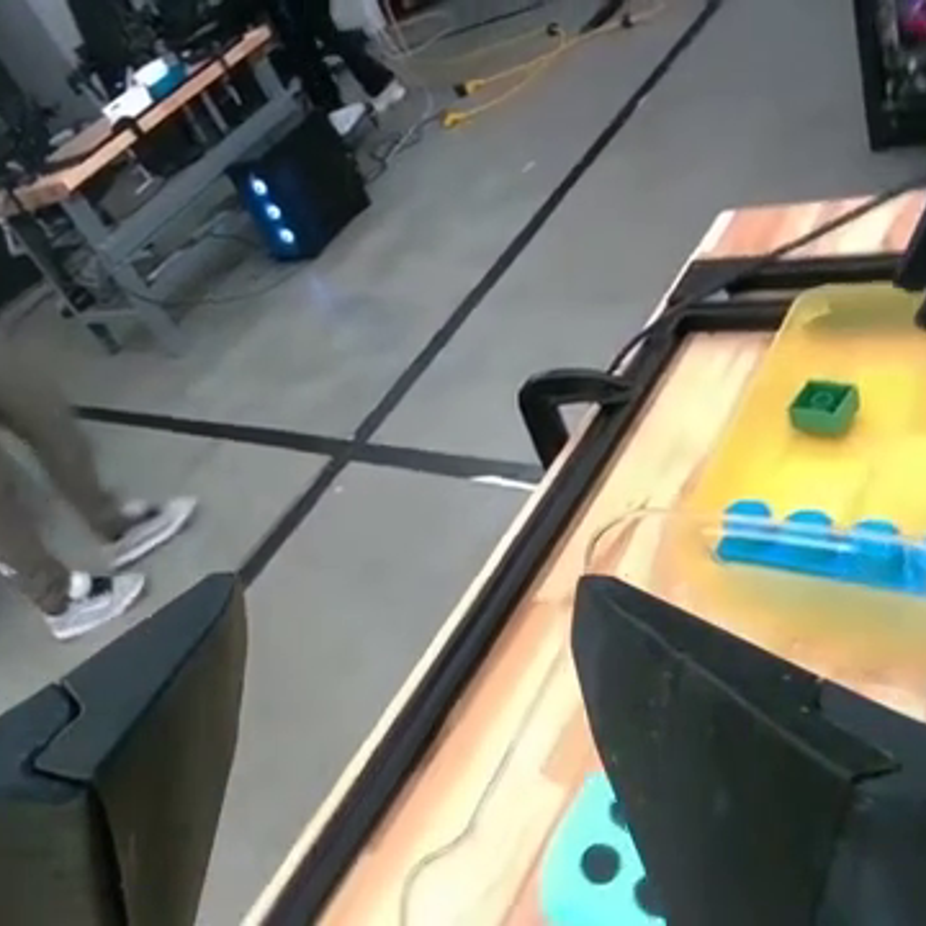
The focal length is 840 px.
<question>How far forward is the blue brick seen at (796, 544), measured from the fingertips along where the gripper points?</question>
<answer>12.6in</answer>
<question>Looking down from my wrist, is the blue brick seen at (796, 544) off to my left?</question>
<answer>no</answer>
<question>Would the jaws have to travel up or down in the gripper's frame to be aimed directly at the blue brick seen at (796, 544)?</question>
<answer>down</answer>
